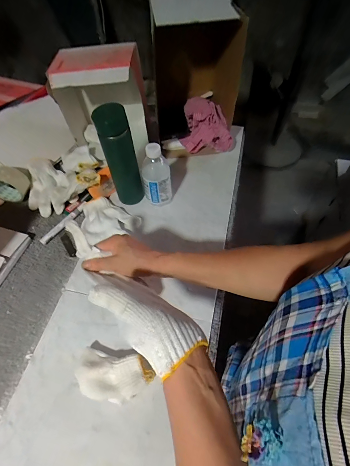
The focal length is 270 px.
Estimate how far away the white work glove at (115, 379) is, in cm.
44.0
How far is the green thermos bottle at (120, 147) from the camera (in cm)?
58.4
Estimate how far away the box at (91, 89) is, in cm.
68.4
